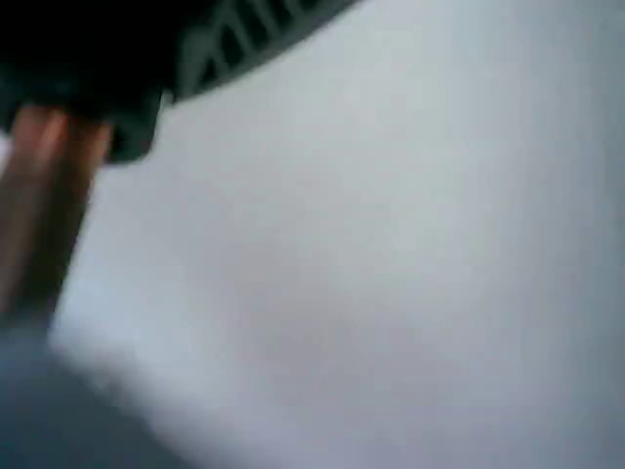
**Question:** Guess how far pixel [188, 420] is from the lens.
1. 6 in 2. 12 in 3. 8 in 4. 4 in
**Answer:** 3.

**Question:** How far is it from pixel [102, 276] over to pixel [588, 447]?
1. 11 in 2. 52 in 3. 24 in 4. 112 in
**Answer:** 1.

**Question:** Compute the depth of pixel [123, 179] in camera coordinates.
1. 19 in 2. 7 in 3. 12 in 4. 32 in
**Answer:** 3.

**Question:** Estimate how far from the lens pixel [593, 417] is.
1. 5 in 2. 20 in 3. 10 in 4. 2 in
**Answer:** 3.

**Question:** If I'm looking through this camera, how far away is pixel [588, 447]?
1. 19 in 2. 10 in
**Answer:** 2.

**Question:** So how far is pixel [549, 419] from pixel [123, 179]?
1. 12 in 2. 6 in 3. 3 in 4. 2 in
**Answer:** 1.

**Question:** Now find how far pixel [105, 214] is from pixel [593, 417].
1. 51 in 2. 13 in 3. 6 in 4. 25 in
**Answer:** 2.

**Question:** I want to know how far pixel [102, 276] is from the camera.
1. 5 in 2. 10 in
**Answer:** 2.

